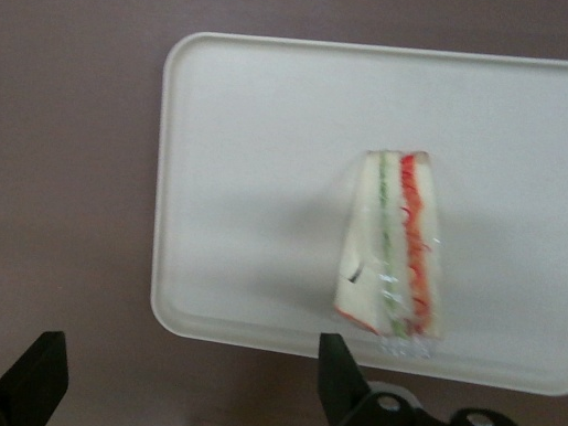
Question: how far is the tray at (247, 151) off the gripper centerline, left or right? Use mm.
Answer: Right by 30mm.

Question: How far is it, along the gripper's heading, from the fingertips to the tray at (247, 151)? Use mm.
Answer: About 210mm.

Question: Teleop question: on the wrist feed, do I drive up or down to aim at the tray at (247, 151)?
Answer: Up.

